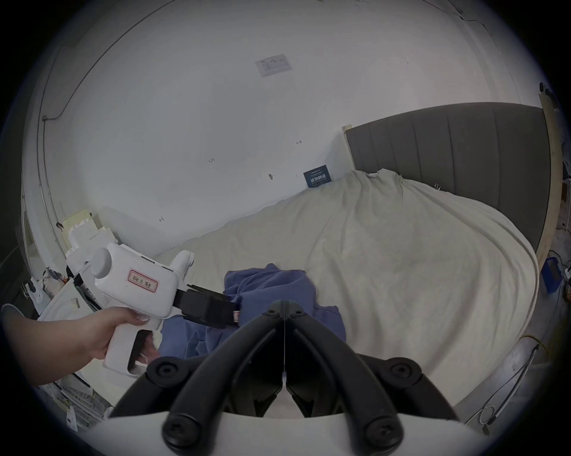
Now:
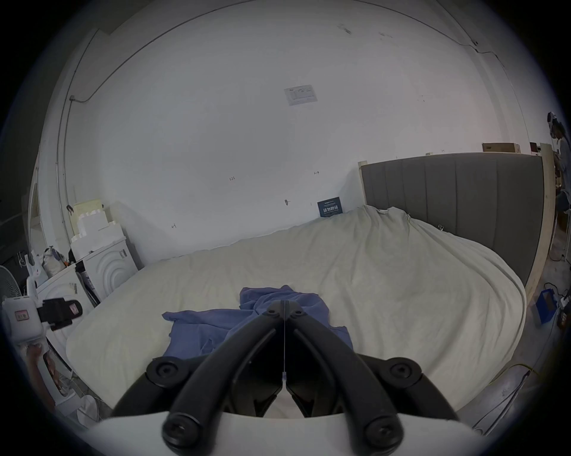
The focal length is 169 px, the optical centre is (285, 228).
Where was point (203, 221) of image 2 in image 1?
[189, 209]
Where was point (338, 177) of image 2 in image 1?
[322, 145]
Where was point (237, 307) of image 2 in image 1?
[222, 293]
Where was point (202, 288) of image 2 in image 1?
[190, 278]
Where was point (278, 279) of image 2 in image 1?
[263, 258]
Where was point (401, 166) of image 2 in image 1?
[387, 125]
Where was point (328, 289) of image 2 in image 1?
[315, 264]
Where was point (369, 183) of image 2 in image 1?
[355, 148]
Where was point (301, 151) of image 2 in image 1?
[280, 122]
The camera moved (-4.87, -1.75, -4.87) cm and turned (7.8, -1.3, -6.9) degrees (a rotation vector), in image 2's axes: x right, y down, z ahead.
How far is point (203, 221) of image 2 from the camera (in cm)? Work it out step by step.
In image 1: (189, 209)
Lens distortion: too large to triangulate
Depth by eye ≈ 123.6 cm
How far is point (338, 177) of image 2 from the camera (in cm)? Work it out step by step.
In image 1: (322, 145)
Lens distortion: too large to triangulate
Depth by eye ≈ 119.3 cm
